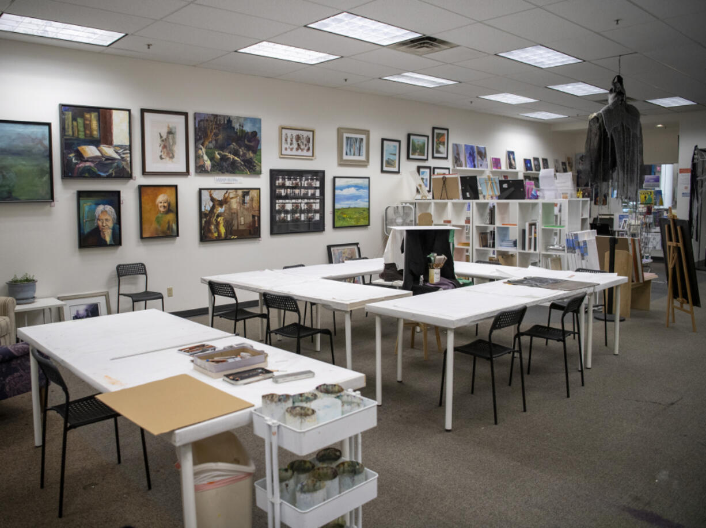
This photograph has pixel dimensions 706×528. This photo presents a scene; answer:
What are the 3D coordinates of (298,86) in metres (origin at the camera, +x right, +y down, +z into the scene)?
(-0.79, -2.55, 7.80)

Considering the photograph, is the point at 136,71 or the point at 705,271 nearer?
the point at 136,71

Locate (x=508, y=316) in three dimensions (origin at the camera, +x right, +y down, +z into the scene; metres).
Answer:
(1.06, 0.36, 3.70)

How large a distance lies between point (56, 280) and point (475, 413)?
186 inches

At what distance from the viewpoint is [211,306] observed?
545 centimetres

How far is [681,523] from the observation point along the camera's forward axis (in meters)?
2.54

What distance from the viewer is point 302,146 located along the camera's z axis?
7.88 m

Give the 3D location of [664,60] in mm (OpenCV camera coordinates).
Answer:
(3817, -2499, 6641)

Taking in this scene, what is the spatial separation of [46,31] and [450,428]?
5.25 m

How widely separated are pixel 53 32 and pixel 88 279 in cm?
260

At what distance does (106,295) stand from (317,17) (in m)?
3.86

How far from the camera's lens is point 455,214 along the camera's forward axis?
8680 mm

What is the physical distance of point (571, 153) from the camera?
13.4m

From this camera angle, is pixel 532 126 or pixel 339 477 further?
pixel 532 126

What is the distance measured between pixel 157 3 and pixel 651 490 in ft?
16.3

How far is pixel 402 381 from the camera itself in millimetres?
4590

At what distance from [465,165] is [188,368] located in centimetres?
874

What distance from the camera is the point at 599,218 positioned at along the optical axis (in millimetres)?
10438

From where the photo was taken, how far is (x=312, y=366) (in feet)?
8.20

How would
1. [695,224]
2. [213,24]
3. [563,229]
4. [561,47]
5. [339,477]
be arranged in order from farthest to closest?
[695,224]
[563,229]
[561,47]
[213,24]
[339,477]

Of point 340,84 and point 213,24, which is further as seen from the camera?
point 340,84

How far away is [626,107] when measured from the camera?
5469mm

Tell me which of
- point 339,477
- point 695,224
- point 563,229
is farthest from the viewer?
point 695,224
